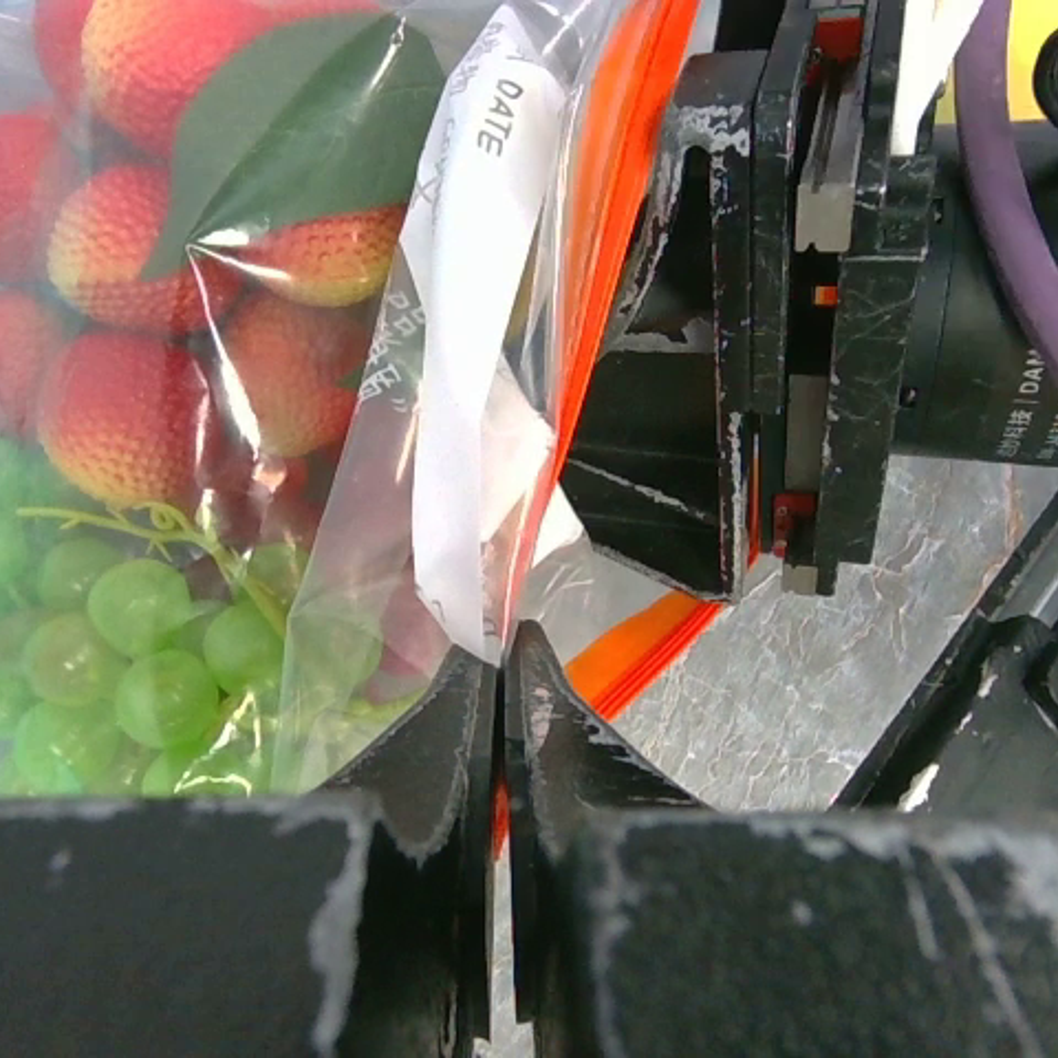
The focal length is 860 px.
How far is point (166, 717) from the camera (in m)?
0.176
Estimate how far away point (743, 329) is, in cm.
12.7
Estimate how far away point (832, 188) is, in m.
0.107
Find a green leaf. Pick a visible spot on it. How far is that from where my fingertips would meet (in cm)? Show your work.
Where the fingertips would meet: pixel (502, 638), depth: about 14.9 cm
Green leaf: pixel (309, 126), depth: about 16.2 cm
Ahead = object depth - fingertip depth = 16.2 - 14.9 = 1.3 cm
Right of the fingertips: about -3.7 cm
Down from the fingertips: about -9.5 cm
Total distance = sqrt(ahead^2 + right^2 + down^2) = sqrt(1.3^2 + (-3.7)^2 + (-9.5)^2) = 10.3 cm
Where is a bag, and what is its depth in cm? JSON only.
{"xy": [270, 263], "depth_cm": 16.6}
